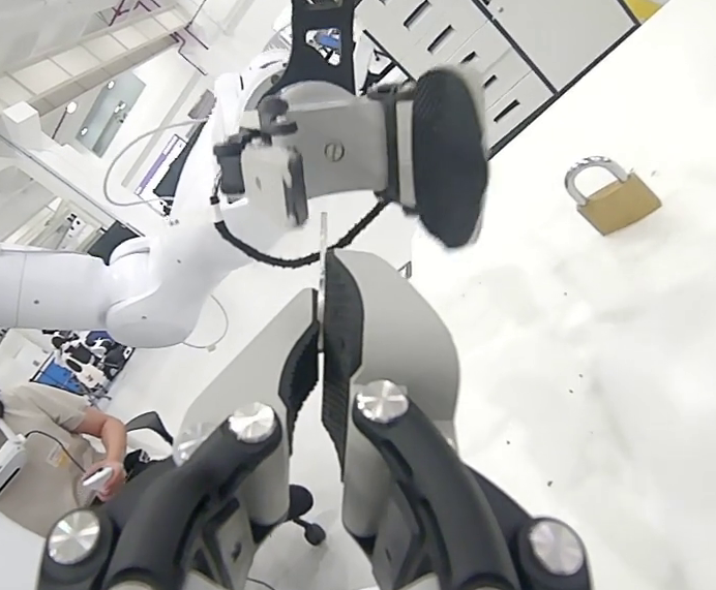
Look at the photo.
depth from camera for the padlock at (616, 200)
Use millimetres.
approx. 359 mm
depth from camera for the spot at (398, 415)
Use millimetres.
approx. 87 mm
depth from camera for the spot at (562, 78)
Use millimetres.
approx. 1935 mm
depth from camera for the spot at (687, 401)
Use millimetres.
approx. 260 mm
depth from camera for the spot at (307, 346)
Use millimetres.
approx. 106 mm
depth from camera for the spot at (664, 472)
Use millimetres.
approx. 248 mm
